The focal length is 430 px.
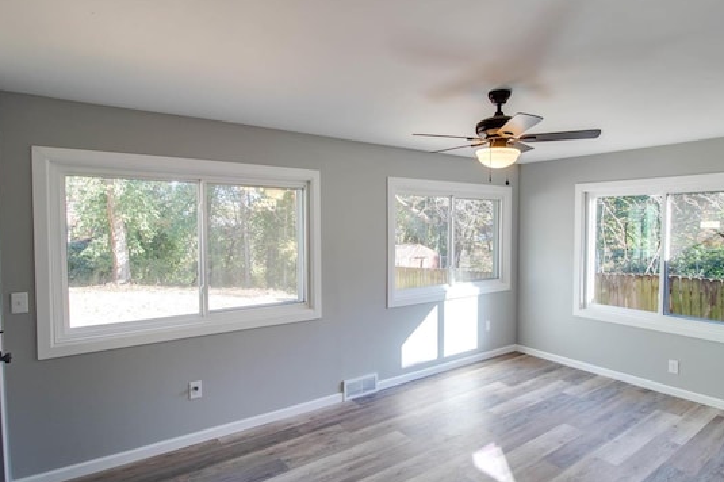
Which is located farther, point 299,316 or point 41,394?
point 299,316

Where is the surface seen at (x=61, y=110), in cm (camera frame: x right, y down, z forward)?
(-186, -81, 268)

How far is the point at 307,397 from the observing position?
369cm

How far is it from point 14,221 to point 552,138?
3273mm

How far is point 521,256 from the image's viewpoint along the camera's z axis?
5376 mm

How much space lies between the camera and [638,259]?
14.4 feet

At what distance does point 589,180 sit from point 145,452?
15.9 ft

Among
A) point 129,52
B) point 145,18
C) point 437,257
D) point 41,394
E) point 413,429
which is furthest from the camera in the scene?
point 437,257

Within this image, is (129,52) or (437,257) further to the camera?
(437,257)

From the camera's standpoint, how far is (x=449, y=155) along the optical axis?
466 centimetres

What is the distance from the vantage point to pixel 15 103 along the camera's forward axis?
255cm

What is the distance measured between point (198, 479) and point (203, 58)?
250cm

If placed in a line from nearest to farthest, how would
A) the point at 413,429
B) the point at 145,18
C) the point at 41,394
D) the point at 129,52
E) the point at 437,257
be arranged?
the point at 145,18
the point at 129,52
the point at 41,394
the point at 413,429
the point at 437,257

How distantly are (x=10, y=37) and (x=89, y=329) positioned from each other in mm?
1772

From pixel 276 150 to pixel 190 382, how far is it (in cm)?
191

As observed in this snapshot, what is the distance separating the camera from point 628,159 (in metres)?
4.32

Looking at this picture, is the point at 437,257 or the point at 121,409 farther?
the point at 437,257

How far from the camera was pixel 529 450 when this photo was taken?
3.01 m

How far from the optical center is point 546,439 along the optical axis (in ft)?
10.4

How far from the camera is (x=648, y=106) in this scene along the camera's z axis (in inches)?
111

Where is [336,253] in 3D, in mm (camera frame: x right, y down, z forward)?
(-233, 122, 3862)

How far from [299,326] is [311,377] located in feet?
1.56

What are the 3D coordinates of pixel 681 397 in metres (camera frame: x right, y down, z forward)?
(3.00, 1.47, 3.94)
